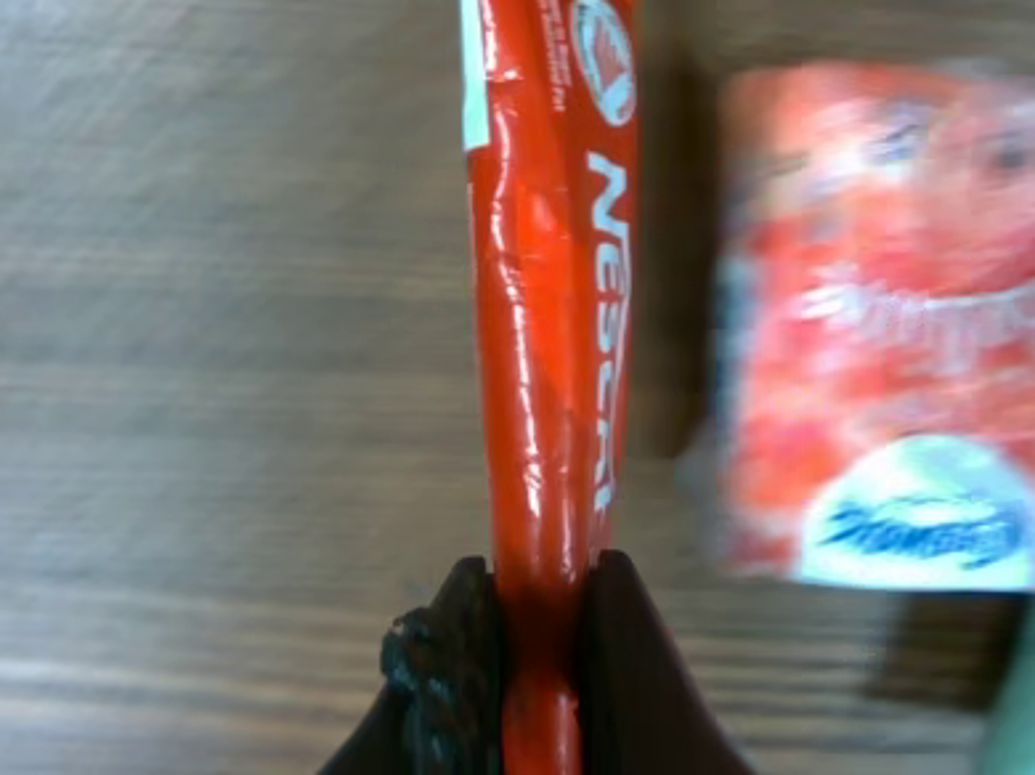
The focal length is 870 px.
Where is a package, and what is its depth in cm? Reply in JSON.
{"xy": [946, 213], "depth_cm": 11.3}
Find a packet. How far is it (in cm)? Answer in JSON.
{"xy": [532, 120], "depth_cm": 8.4}
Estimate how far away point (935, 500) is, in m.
0.119
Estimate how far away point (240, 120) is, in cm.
13.4
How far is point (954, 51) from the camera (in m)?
0.137
